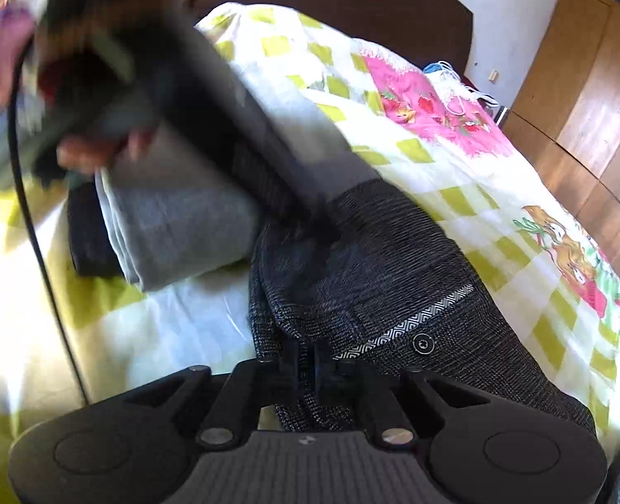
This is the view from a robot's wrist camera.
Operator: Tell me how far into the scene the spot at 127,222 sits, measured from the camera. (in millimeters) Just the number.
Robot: 141
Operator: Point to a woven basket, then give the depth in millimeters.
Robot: Woven basket not found
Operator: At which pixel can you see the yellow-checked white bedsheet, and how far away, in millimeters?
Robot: 460,169, 521mm
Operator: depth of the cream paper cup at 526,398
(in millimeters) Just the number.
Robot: No cream paper cup visible
